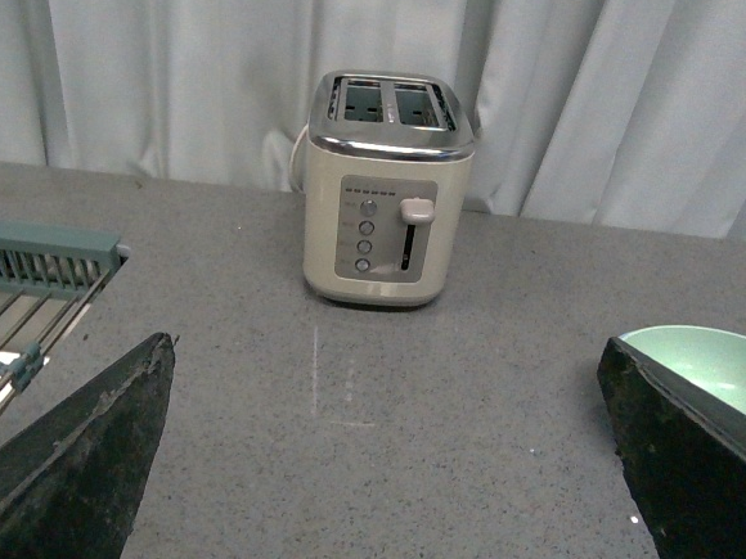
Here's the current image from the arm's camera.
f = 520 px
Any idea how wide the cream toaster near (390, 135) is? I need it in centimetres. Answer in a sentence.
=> The width of the cream toaster near (390, 135) is 14.2 centimetres.
